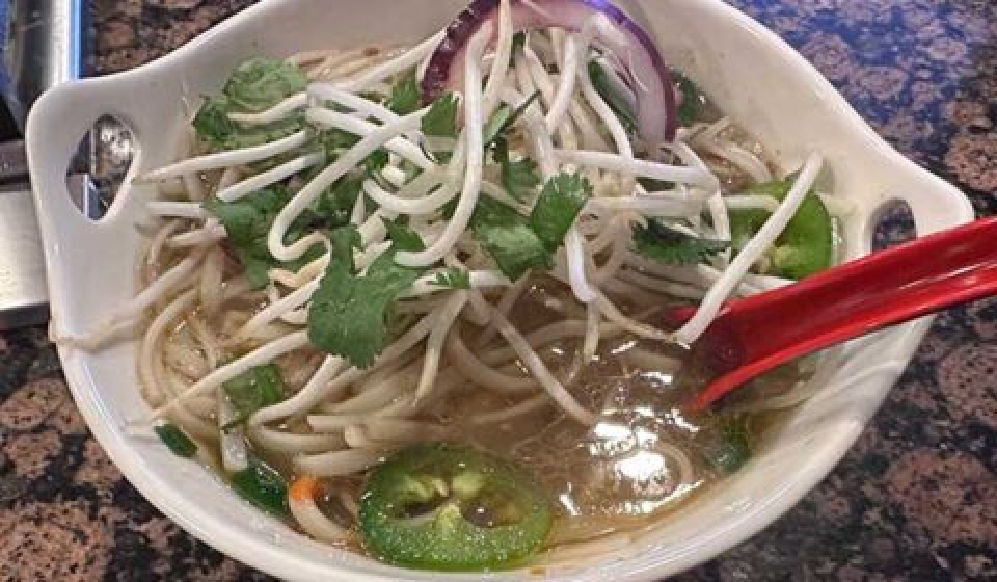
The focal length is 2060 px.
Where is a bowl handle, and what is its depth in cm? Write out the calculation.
Location: (57, 156)
Edge pixels: (52, 319), (115, 75)
Span in pixels = √((115 − 52)² + (319 − 75)²) = 252 px
Actual span ≈ 5.4 cm
Distance from the camera = focal length × actual span / span in pixels = 2060 × 5.4 / 252 = 44.1 cm
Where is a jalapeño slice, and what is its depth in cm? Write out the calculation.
Location: (453, 510)
Edge pixels: (360, 504), (551, 516)
Span in pixels = √((551 − 360)² + (516 − 504)²) = 191 px
Actual span ≈ 3.8 cm
Distance from the camera = focal length × actual span / span in pixels = 2060 × 3.8 / 191 = 41.0 cm
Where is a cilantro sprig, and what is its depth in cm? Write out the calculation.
Location: (360, 302)
Edge pixels: (327, 352), (410, 229)
Span in pixels = √((410 − 327)² + (352 − 229)²) = 148 px
Actual span ≈ 2.9 cm
Distance from the camera = focal length × actual span / span in pixels = 2060 × 2.9 / 148 = 40.4 cm
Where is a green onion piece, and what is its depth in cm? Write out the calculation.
Location: (254, 391)
Edge pixels: (225, 427), (279, 373)
Span in pixels = √((279 − 225)² + (427 − 373)²) = 76 px
Actual span ≈ 1.6 cm
Distance from the camera = focal length × actual span / span in pixels = 2060 × 1.6 / 76 = 43.4 cm
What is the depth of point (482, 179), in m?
0.427
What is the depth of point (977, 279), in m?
0.403
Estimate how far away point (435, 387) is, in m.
0.433
